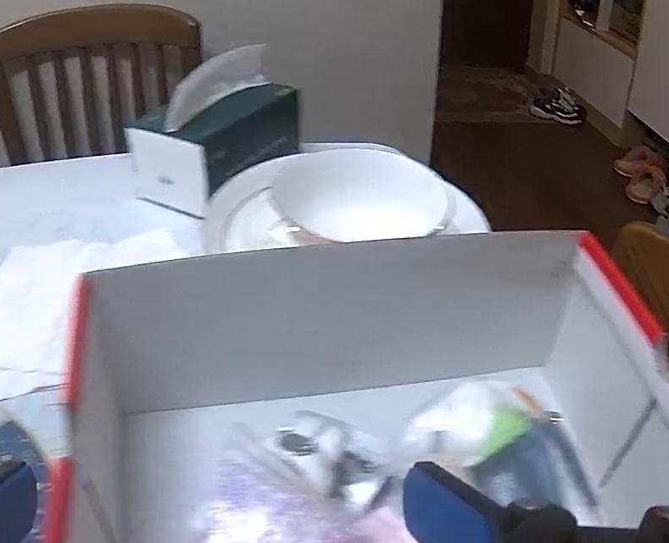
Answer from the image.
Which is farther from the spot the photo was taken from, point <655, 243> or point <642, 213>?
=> point <642, 213>
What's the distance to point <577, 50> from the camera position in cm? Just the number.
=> 268.5
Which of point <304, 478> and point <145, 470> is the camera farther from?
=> point <145, 470>
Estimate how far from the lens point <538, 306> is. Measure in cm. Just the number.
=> 37.1
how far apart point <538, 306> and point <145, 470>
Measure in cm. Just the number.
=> 25.0
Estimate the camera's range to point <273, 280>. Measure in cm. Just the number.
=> 32.4
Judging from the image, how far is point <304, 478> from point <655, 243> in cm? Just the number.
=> 40.5
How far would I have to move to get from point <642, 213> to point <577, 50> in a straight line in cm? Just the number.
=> 100.2
